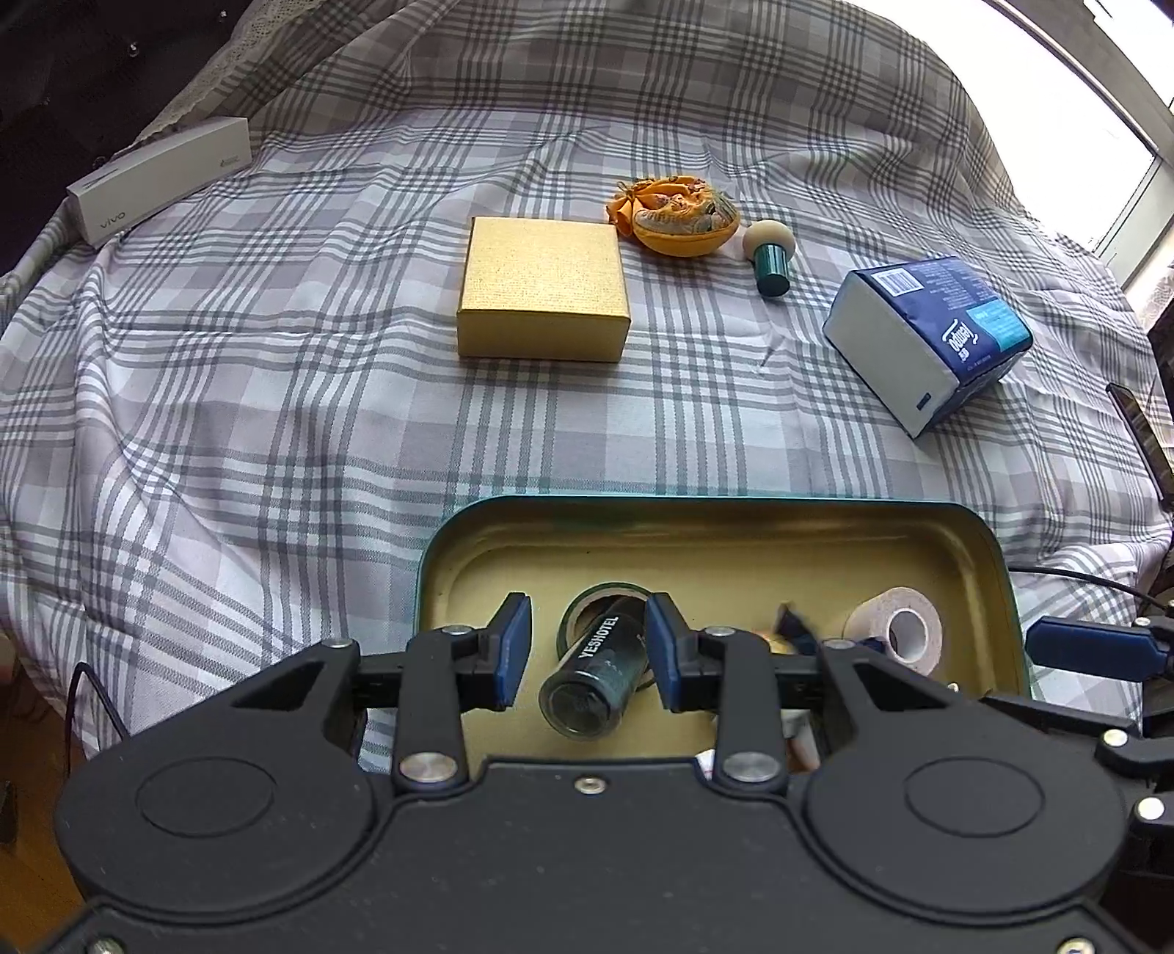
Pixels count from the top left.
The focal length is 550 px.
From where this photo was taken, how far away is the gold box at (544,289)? 27.0 cm.
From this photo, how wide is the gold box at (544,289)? 8.4 cm.
